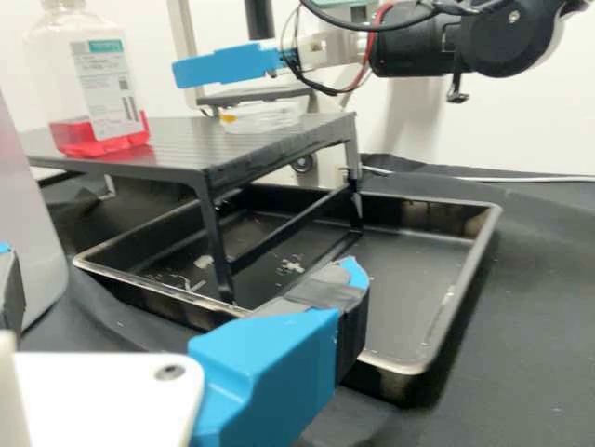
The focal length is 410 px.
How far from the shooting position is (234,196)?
635 mm

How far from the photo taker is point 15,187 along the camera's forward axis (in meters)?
0.395

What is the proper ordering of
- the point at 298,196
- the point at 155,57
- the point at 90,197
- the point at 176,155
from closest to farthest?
the point at 176,155, the point at 298,196, the point at 90,197, the point at 155,57

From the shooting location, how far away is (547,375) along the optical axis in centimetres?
28.6

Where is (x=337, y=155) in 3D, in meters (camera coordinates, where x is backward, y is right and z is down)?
(-0.639, 0.066, -0.106)

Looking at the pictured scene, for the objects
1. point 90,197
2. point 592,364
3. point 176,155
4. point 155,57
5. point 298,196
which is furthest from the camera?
point 155,57

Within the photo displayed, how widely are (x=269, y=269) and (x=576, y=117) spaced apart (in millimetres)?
510

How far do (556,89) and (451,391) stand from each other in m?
0.535

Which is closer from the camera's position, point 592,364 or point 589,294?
point 592,364

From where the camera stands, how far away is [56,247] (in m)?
0.442

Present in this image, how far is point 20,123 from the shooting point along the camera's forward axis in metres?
0.938

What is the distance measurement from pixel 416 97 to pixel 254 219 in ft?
1.195

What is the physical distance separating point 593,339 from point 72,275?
46.6cm

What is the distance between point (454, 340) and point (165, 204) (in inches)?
21.66

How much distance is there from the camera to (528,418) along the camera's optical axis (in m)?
0.257

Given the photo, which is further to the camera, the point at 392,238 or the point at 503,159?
the point at 503,159

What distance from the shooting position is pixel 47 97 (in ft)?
1.287

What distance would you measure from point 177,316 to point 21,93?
82.9 centimetres

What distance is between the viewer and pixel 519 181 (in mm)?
621

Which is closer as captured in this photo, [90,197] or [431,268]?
[431,268]

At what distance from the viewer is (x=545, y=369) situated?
0.291m

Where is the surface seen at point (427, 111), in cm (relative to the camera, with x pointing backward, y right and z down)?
(-72.6, 22.9, -19.7)

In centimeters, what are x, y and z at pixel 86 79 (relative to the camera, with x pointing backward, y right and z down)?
(-37.4, -18.5, -12.9)
